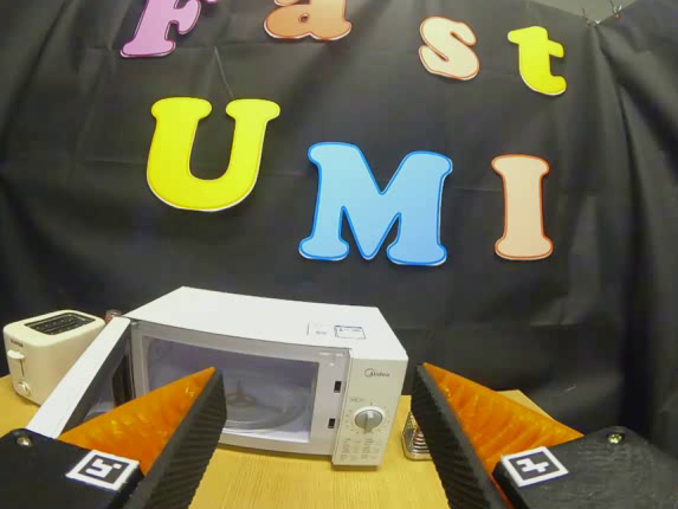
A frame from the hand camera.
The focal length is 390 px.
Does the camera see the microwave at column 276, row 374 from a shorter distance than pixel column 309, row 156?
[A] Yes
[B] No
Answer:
A
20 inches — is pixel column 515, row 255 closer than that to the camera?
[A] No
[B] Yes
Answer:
A
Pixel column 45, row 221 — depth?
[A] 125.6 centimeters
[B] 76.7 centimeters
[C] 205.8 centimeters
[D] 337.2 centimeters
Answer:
B
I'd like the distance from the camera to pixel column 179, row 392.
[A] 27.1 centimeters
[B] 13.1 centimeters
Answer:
B
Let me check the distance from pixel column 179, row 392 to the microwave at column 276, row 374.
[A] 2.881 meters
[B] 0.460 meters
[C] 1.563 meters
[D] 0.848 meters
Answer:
B
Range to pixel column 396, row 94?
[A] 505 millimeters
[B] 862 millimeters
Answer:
B
